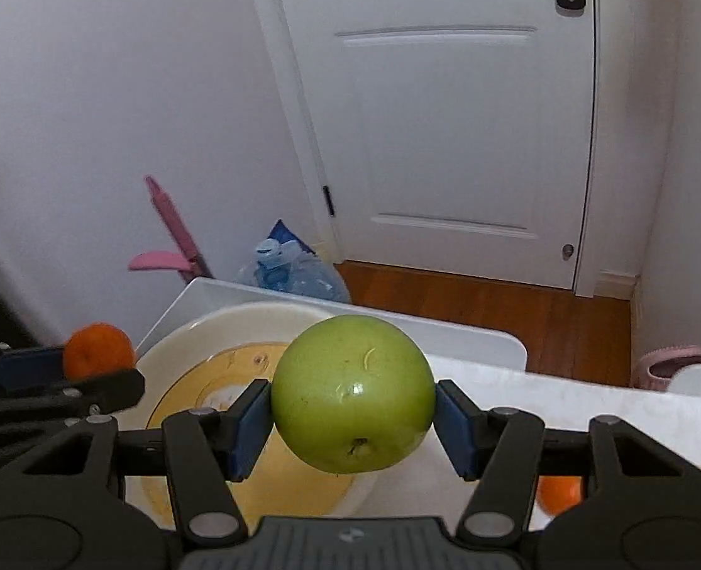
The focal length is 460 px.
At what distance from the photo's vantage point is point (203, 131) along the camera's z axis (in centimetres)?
98.7

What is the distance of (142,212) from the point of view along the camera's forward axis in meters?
0.870

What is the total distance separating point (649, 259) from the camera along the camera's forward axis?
1.062 metres

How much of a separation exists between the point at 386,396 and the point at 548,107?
1.061 m

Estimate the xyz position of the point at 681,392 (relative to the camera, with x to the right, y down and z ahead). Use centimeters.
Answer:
(22.0, 7.2, 25.0)

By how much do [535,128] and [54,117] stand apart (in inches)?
40.30

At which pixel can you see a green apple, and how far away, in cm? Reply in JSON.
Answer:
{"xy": [353, 393], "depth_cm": 11.8}

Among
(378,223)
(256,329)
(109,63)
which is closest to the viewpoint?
(256,329)

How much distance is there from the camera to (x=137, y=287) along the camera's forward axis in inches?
34.71

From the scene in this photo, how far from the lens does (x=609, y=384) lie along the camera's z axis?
1.081m

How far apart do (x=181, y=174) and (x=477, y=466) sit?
0.981 metres

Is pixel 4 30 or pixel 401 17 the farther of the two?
pixel 401 17

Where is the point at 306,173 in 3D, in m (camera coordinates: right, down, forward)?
(-0.133, -0.336, 1.392)

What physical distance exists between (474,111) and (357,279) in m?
0.689

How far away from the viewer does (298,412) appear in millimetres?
122

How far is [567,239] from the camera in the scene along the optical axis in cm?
120.2

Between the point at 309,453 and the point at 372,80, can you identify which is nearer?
the point at 309,453

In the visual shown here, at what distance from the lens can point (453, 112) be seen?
108.7cm

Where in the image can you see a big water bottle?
(290, 268)

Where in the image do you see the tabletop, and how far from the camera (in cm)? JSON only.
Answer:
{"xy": [658, 426], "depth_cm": 24.7}
